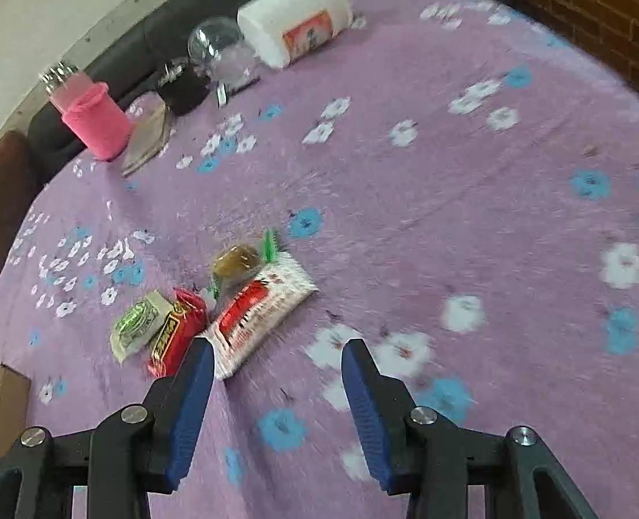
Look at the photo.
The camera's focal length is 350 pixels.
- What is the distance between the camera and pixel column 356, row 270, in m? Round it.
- In this image, the depth of pixel column 356, row 270 is roughly 0.19 meters.
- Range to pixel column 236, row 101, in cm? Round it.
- The estimated depth of pixel column 236, row 101 from the camera is 36 centimeters.
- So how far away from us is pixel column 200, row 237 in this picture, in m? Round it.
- The z-distance from the camera to pixel column 200, row 237 is 0.26 meters.
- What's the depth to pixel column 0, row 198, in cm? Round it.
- The range from the camera to pixel column 0, row 198 is 110 centimeters.
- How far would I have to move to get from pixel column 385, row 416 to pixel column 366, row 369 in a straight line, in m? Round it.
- Pixel column 366, row 369 lies at a distance from pixel column 385, row 416 of about 0.02 meters.
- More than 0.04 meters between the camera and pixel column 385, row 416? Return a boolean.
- true
